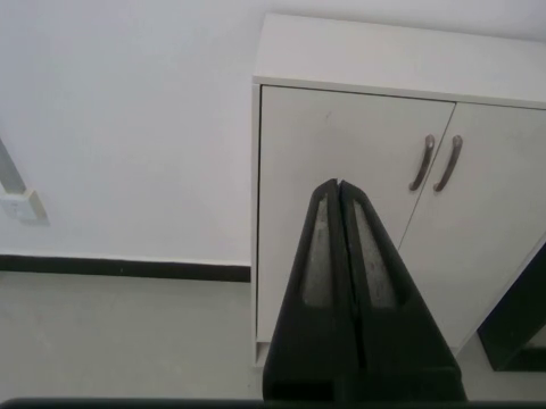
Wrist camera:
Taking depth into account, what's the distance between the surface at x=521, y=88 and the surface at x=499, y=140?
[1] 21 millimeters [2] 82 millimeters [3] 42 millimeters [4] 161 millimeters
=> 2
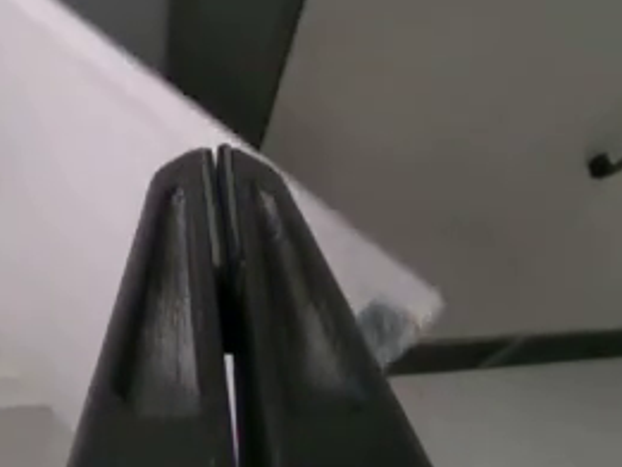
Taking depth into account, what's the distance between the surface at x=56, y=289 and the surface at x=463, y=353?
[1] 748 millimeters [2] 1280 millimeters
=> 1
